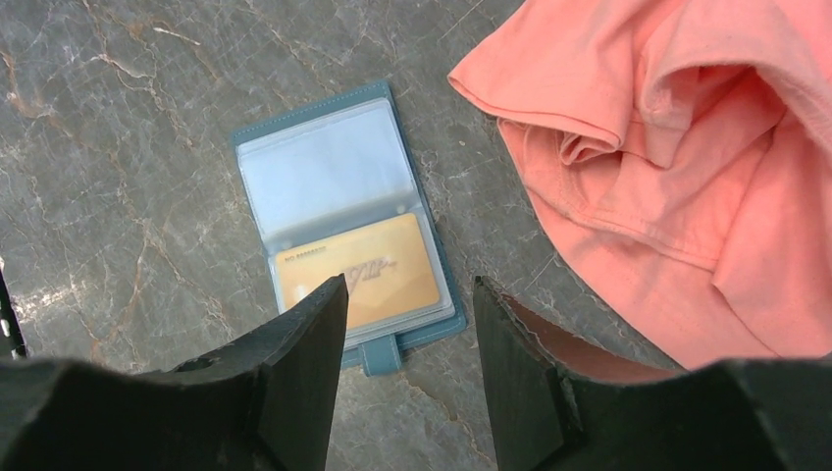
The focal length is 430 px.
[INFO] distance from camera to the cloth @ (656, 98): 194 millimeters
[INFO] gripper approach distance the card @ (377, 252): 64 millimeters
[INFO] TCP lateral offset to the cloth @ (656, 98): right 113 millimeters
[INFO] left/right shift for the card @ (377, 252): left 19 millimeters
